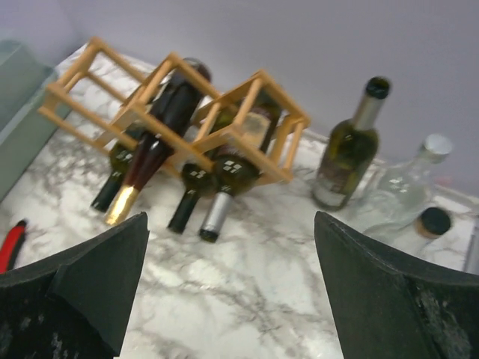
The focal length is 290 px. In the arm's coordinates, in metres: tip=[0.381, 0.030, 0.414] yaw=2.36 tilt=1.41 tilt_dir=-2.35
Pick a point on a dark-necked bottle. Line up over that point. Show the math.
Dark-necked bottle: at (198, 181)
Going straight down, the gripper lands at: (251, 316)
Offset right in the image ≈ -0.083 m
Offset up in the image ≈ 0.206 m
Image right, in the arm's axes = (cos(yaw), sin(yaw)) = (cos(2.36), sin(2.36)) = (-0.710, 0.704)
Image up, in the arm's axes = (-sin(yaw), cos(yaw)) = (-0.704, -0.710)
Move = offset right × image right + offset up × image up = -0.083 × (-0.710, 0.704) + 0.206 × (-0.704, -0.710) = (-0.086, -0.205) m
Goal = tip + move = (0.381, 0.030) + (-0.086, -0.205) = (0.295, -0.175) m
Distance to move = √((-0.086)² + (-0.205)²) = 0.222 m
Lined up already (within 0.02 m)? 0.222 ≥ 0.02, so no
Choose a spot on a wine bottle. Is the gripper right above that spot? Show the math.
Wine bottle: at (235, 173)
Going straight down, the gripper lands at: (251, 316)
Offset right in the image ≈ -0.014 m
Offset up in the image ≈ 0.173 m
Image right, in the arm's axes = (cos(yaw), sin(yaw)) = (cos(2.36), sin(2.36)) = (-0.710, 0.704)
Image up, in the arm's axes = (-sin(yaw), cos(yaw)) = (-0.704, -0.710)
Move = offset right × image right + offset up × image up = -0.014 × (-0.710, 0.704) + 0.173 × (-0.704, -0.710) = (-0.112, -0.133) m
Goal = tip + move = (0.381, 0.030) + (-0.112, -0.133) = (0.269, -0.103) m
Distance to move = √((-0.112)² + (-0.133)²) = 0.174 m
Lined up (within 0.02 m)? 0.174 ≥ 0.02, so no
